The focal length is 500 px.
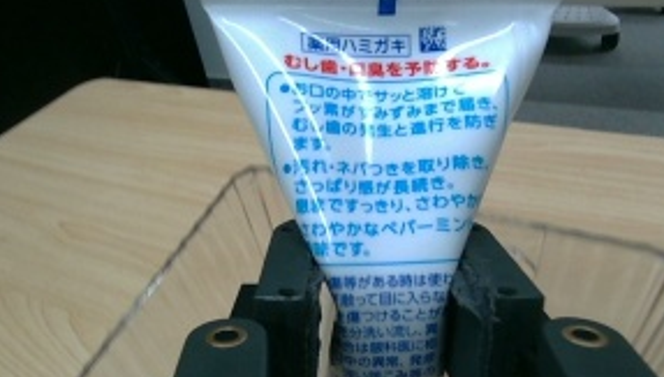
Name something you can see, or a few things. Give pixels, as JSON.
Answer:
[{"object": "clear plastic bin", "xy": [655, 283]}]

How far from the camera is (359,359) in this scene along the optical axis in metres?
0.087

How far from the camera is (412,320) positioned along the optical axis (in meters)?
0.086

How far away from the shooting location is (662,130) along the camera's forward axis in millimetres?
1281

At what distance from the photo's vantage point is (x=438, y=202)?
0.087m

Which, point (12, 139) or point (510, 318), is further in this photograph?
point (12, 139)

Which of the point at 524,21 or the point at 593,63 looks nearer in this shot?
the point at 524,21

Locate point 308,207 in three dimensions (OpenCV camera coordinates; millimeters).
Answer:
(-4, 3, 90)

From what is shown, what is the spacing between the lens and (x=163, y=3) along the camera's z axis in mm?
1290

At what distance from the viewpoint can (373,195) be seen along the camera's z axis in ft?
0.288

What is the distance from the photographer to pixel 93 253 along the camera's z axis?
299mm

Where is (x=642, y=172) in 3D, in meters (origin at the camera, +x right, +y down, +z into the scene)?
(0.177, -0.009, 0.286)

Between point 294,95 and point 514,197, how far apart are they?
8.75 inches

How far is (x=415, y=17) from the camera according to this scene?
0.090 meters

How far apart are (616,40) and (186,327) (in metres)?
1.841

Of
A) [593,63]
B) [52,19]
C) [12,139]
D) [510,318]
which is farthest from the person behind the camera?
[593,63]

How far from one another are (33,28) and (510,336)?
4.580 feet

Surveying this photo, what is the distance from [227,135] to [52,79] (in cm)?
109.6
